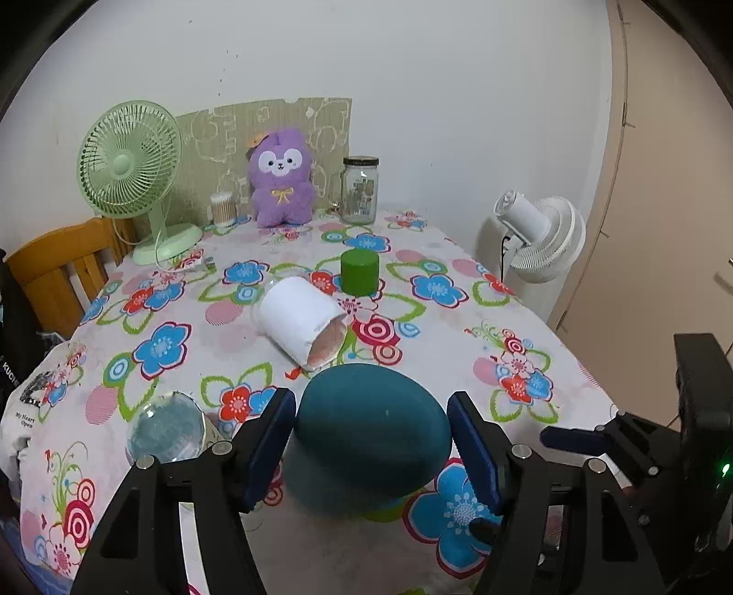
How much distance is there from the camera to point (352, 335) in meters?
0.31

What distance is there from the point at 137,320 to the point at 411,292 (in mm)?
395

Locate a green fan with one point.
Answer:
(133,174)

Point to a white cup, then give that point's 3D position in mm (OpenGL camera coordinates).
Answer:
(298, 320), at (-60, -1, -235)

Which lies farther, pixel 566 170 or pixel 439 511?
pixel 566 170

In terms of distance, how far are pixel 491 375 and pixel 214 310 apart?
1.110 feet

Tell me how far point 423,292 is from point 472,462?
0.31 metres

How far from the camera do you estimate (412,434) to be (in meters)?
0.10

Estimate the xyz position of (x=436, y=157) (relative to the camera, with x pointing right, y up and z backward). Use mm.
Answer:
(183, 438, -654)

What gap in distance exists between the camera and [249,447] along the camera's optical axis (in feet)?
0.24

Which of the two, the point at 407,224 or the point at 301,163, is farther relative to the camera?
the point at 407,224

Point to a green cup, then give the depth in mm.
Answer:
(360, 270), 344 mm

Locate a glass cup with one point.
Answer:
(167, 428)

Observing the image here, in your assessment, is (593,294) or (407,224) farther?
(593,294)

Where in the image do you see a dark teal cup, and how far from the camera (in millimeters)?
(371,428), 95 millimeters

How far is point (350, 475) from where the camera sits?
92 millimetres

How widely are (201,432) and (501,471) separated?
0.15 meters

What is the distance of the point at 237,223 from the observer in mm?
574

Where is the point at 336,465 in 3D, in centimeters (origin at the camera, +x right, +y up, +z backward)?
(-1.2, -5.4, -9.3)

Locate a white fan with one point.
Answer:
(542, 240)

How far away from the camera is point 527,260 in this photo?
0.70 meters

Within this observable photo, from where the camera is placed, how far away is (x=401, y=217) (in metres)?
0.63

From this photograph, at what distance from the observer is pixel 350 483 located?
3.68 inches
